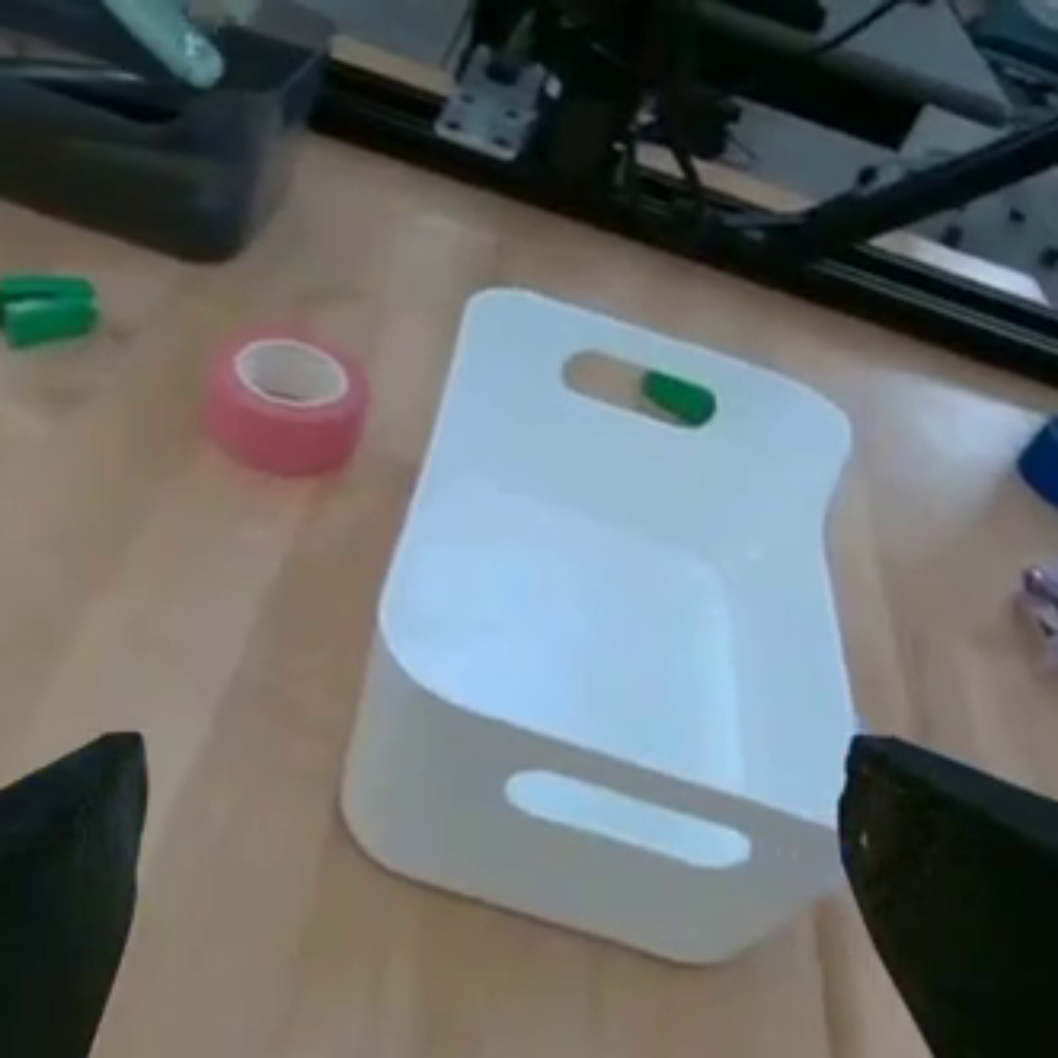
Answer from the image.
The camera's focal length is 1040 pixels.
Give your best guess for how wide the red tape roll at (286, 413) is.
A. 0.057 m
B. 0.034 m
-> A. 0.057 m
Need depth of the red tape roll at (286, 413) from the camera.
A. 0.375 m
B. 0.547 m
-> A. 0.375 m
